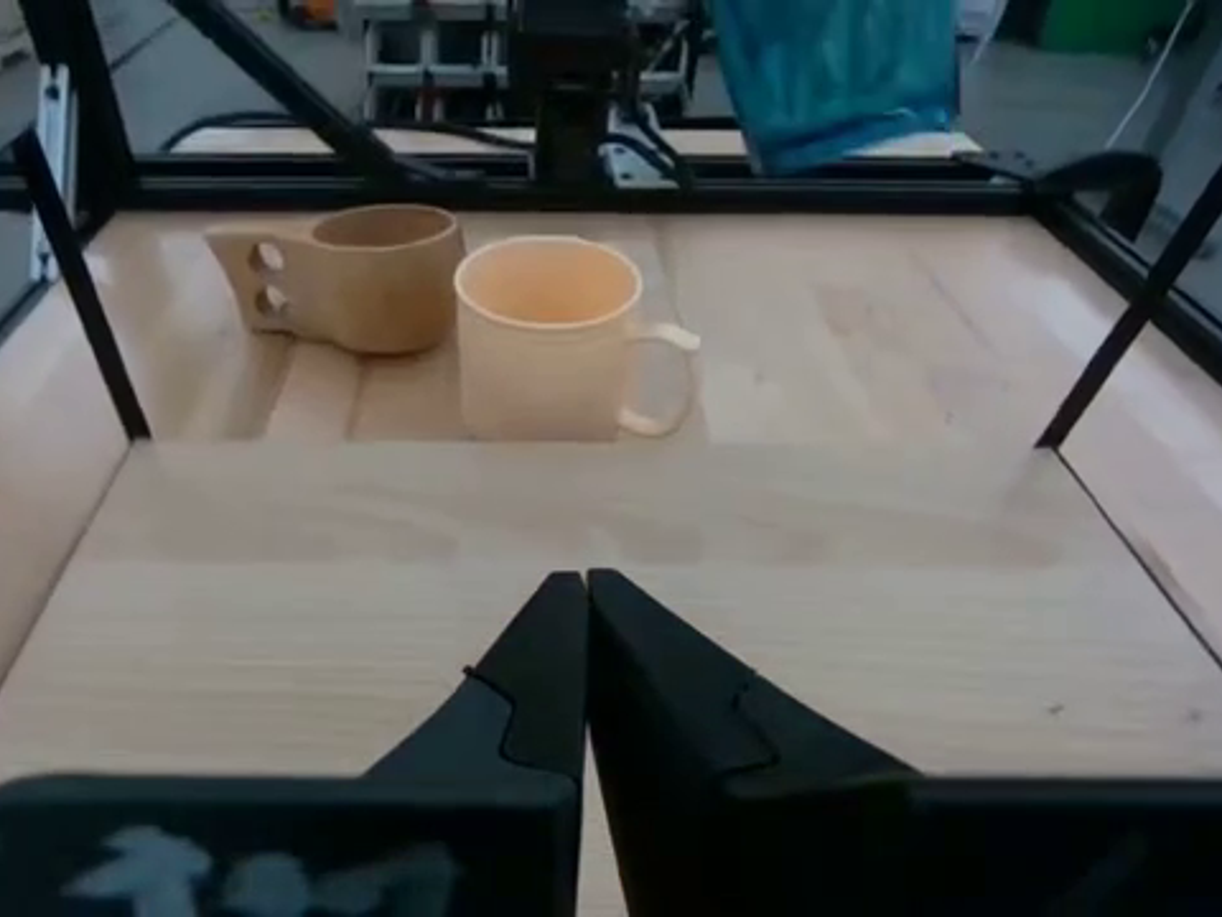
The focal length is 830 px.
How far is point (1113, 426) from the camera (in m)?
0.439
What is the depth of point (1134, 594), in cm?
29.3
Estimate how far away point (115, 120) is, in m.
0.611
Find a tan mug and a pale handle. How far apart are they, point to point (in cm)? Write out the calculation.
Tan mug: at (551, 289), depth: about 40.5 cm
Pale handle: at (681, 340), depth: about 36.1 cm
Gap in the image plane: about 6.3 cm
Depth gap = 40.5 - 36.1 = 4.4 cm
Total distance = sqrt(gap in the image plane^2 + depth gap^2) = sqrt(6.3^2 + 4.4^2) = 7.7 cm
